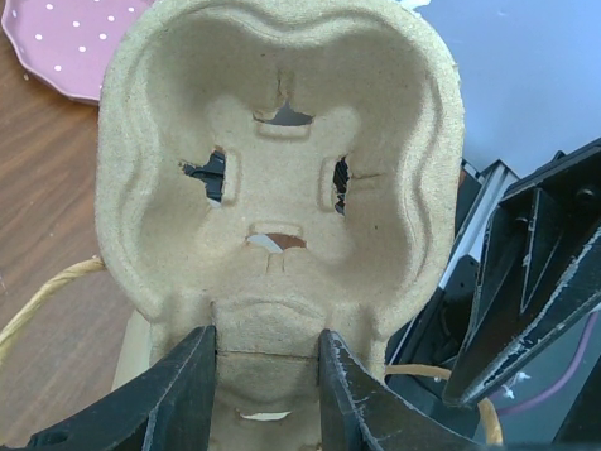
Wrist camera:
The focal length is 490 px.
[request] quick q: pixel (419, 73) under 30 cm from the cam? (Y/N)
[reply] Y.
[request] Pixel (32, 428) — depth?
[reply] About 39.9 cm.
[request] How far into the scene is pixel (86, 76), counting from the camera?
[reply] About 54.5 cm.
[request] What's the extra depth of pixel (37, 53) beyond pixel (388, 188)?
[reply] About 38.3 cm.
[request] What's the camera depth reading for pixel (135, 84)?
[reply] About 13.4 cm.
[request] Need depth of pixel (244, 389) from the camera.
[reply] About 14.8 cm.
[request] So how far is pixel (86, 76) from pixel (419, 73)?
[reply] About 50.2 cm.
